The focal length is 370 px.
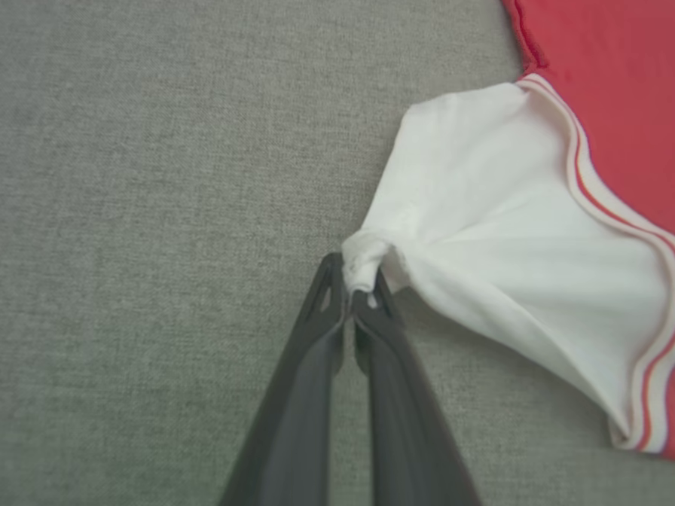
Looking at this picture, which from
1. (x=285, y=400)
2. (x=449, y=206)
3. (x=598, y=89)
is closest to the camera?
(x=285, y=400)

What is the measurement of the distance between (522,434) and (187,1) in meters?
0.218

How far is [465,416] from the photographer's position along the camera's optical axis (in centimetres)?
11.8

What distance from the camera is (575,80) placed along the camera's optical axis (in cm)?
17.4

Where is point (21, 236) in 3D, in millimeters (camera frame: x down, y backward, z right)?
(-5, -111, -99)

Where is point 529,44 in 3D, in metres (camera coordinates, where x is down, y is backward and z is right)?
(-0.105, -0.177, 0.097)

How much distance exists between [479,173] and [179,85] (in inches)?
4.75

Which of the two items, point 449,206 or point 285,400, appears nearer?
point 285,400

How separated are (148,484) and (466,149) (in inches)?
5.89

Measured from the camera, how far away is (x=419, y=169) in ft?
0.426

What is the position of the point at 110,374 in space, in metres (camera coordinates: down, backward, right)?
(0.035, -0.104, -0.065)

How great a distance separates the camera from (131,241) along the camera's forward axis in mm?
116

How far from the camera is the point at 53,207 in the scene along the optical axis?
11.5 centimetres

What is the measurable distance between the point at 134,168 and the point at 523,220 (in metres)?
0.140

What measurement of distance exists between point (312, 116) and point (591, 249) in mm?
114

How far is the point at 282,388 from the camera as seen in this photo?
6.6 cm

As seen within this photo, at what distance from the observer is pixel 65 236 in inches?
4.45

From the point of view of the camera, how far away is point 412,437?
0.197 ft

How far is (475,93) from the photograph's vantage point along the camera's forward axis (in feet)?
0.475

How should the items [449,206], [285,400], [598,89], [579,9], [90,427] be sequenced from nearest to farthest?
[285,400] → [90,427] → [449,206] → [598,89] → [579,9]

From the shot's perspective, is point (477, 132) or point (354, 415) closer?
point (354, 415)

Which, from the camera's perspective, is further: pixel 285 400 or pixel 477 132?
pixel 477 132

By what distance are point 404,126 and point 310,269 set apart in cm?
6.5
